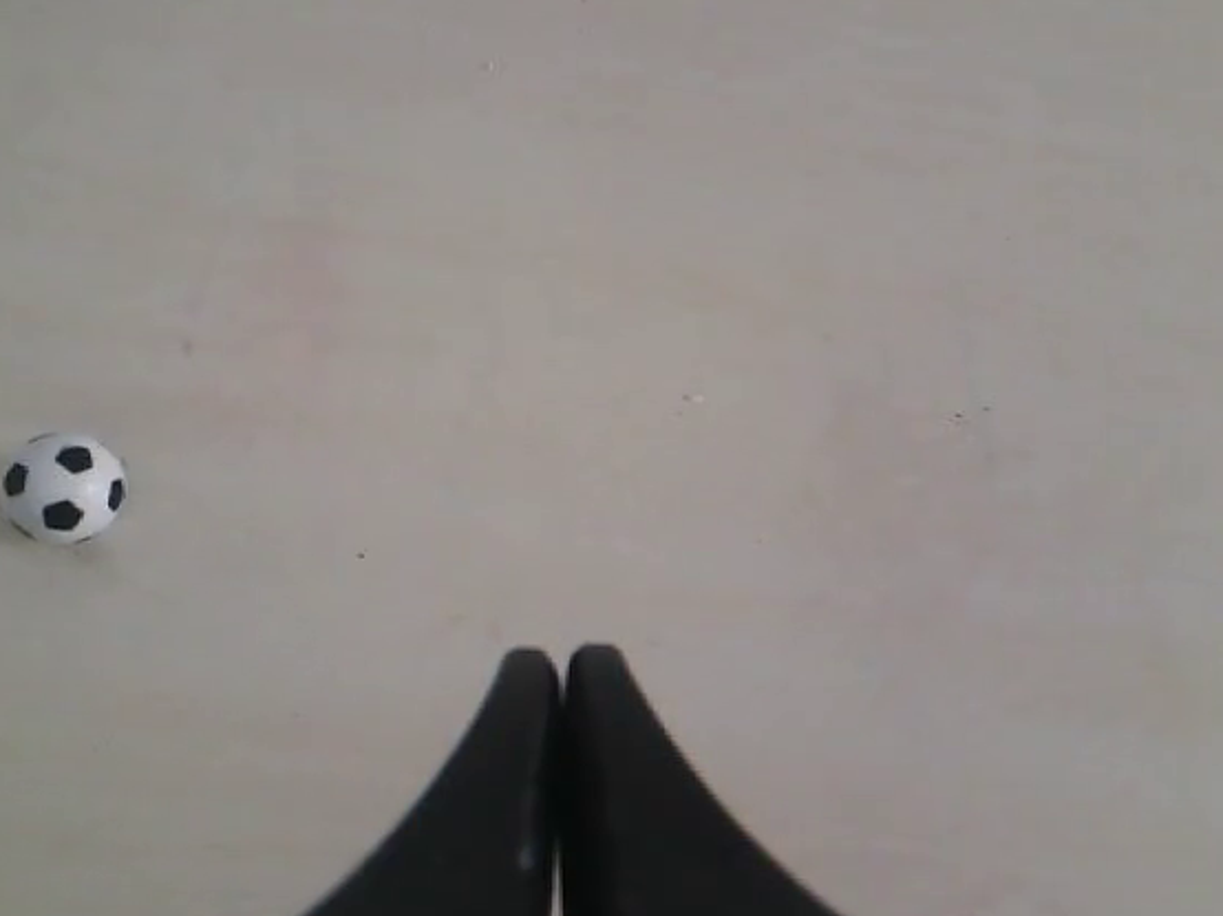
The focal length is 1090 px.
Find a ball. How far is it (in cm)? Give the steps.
Location: (65, 491)
Endpoints: (65, 433), (65, 544)
Apparent span = 544 - 433 = 111 px
Actual span: about 3.4 cm
Distance = focal length * actual span / apparent span = 1090 * 3.4 / 111 = 33.4 cm
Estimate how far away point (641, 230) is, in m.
0.444
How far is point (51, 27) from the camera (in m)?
0.463
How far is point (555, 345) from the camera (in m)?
0.412
